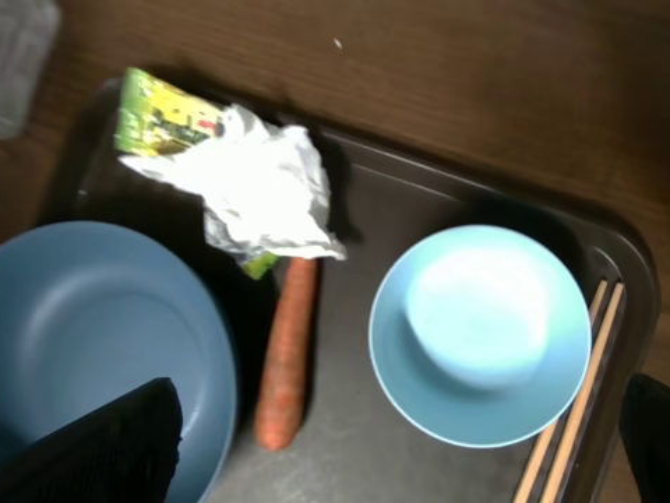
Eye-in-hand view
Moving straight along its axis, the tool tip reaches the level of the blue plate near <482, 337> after 6.4 in.
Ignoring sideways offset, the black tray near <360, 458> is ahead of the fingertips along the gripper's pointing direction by 5.5 in.
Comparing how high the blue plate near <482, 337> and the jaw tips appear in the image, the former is higher.
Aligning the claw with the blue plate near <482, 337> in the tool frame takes 2.2 in to the right and 3.8 in down.
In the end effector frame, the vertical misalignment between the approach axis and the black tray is 6.9 in down.
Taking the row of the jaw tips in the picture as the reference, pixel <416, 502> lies below it.
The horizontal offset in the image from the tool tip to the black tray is 0.8 in to the left.
